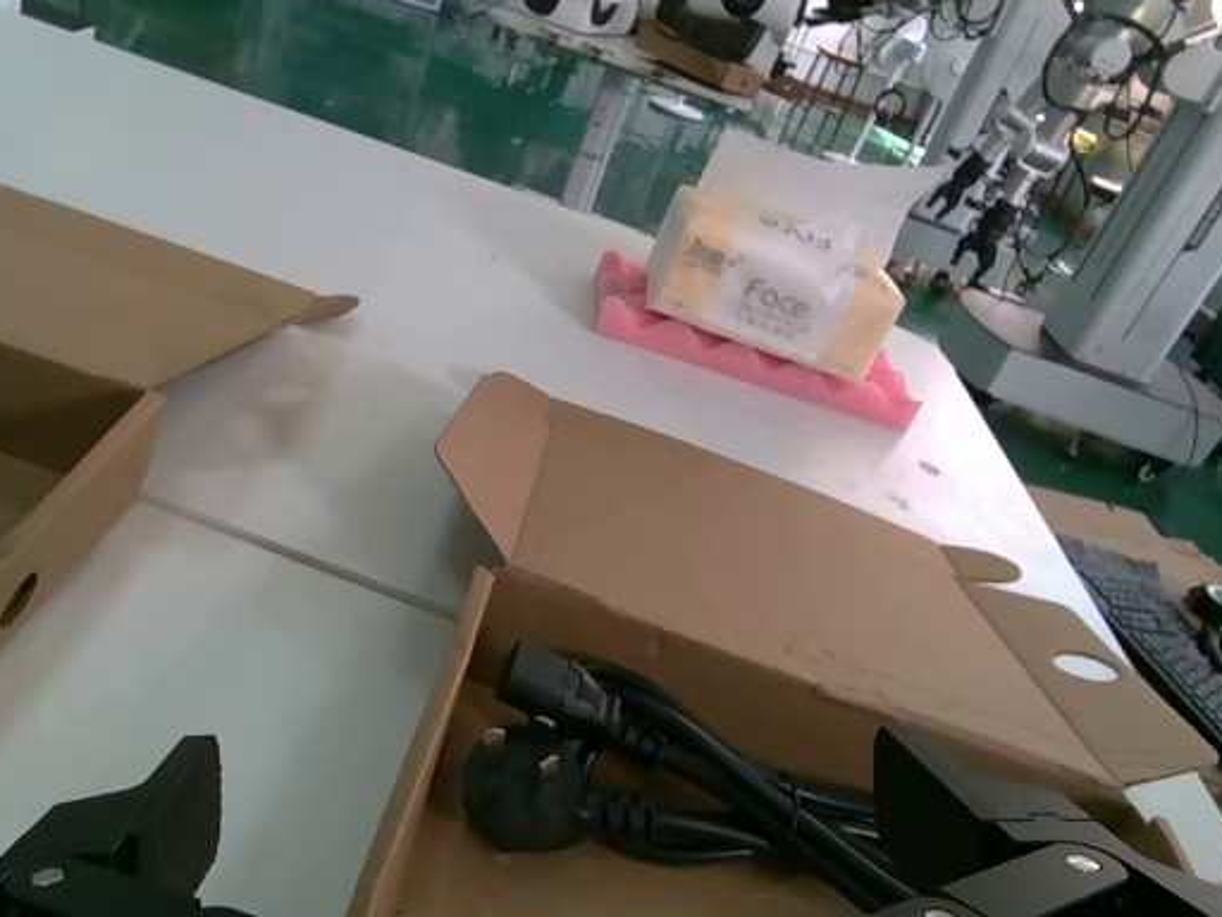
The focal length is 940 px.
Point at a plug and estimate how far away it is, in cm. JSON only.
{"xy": [523, 774], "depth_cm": 27.2}
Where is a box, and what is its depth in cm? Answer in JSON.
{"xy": [41, 321], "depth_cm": 39.1}
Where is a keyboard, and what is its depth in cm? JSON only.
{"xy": [1149, 624], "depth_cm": 124.6}
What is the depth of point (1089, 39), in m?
2.133
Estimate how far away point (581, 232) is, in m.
0.818
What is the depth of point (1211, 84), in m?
2.111
